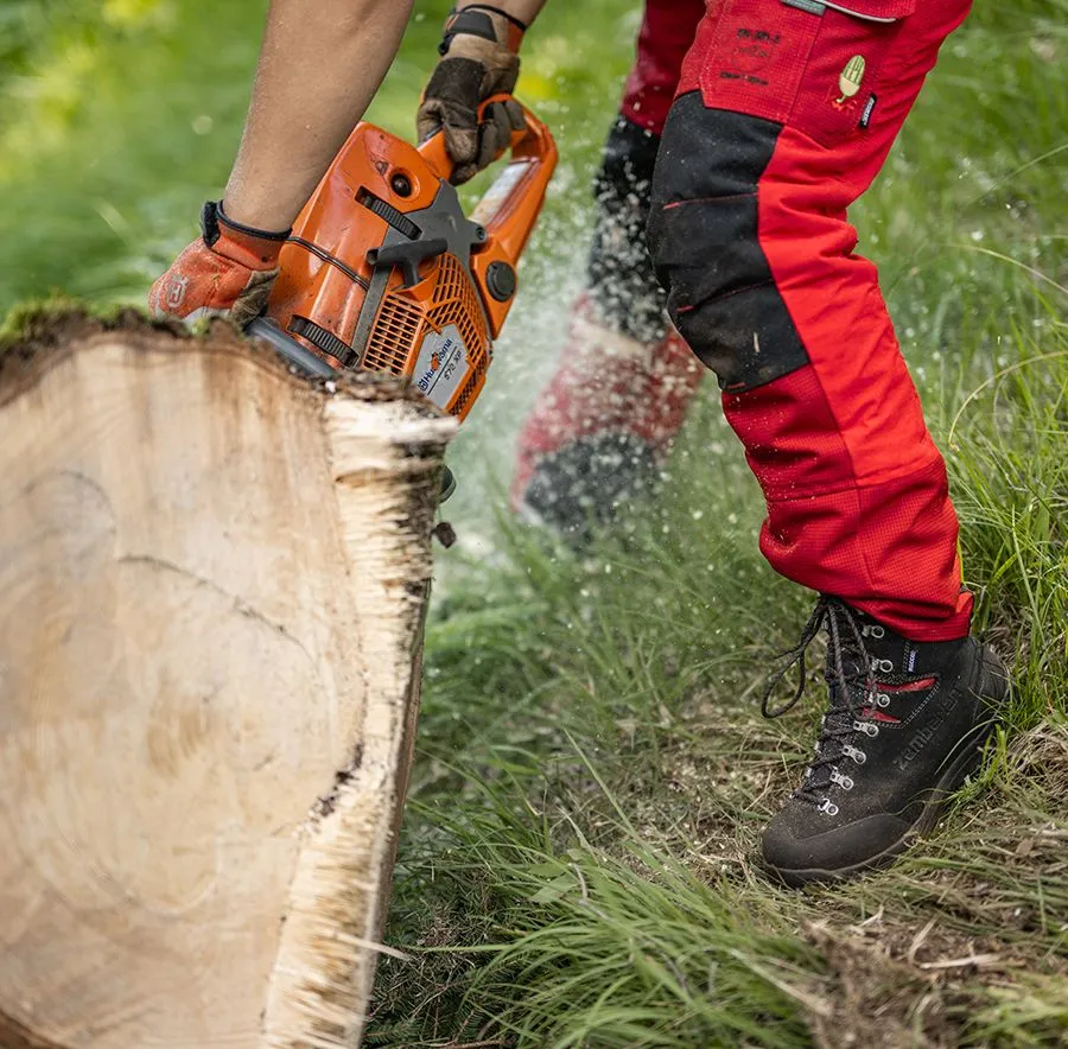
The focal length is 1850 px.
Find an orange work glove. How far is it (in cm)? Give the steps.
Location: (220, 272)
Edge pixels: (153, 315), (288, 230)
Size in the image = √((288 − 153)² + (315 − 230)²) = 160 px
Real size ≈ 15.6 cm
Distance = focal length × real size ÷ size in the image = 1850 × 15.6 ÷ 160 = 180.4 cm
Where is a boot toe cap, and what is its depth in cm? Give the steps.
Location: (830, 844)
Edge pixels: (763, 850), (908, 838)
Size in the image = √((908 − 763)² + (850 − 838)²) = 145 px
Real size ≈ 14.5 cm
Distance = focal length × real size ÷ size in the image = 1850 × 14.5 ÷ 145 = 185.0 cm
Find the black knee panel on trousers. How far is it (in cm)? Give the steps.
Location: (719, 243)
Edge pixels: (693, 91), (745, 388)
Size in the image = √((745 − 693)² + (388 − 91)²) = 302 px
Real size ≈ 28.8 cm
Distance = focal length × real size ÷ size in the image = 1850 × 28.8 ÷ 302 = 176.4 cm
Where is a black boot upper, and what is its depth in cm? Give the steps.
Location: (881, 742)
Edge pixels: (807, 879), (935, 642)
Size in the image = √((935 − 807)² + (879 − 642)²) = 269 px
Real size ≈ 27.3 cm
Distance = focal length × real size ÷ size in the image = 1850 × 27.3 ÷ 269 = 187.8 cm
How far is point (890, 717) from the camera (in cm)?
187.6
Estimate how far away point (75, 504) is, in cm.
155.8
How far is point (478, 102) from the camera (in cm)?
221.6
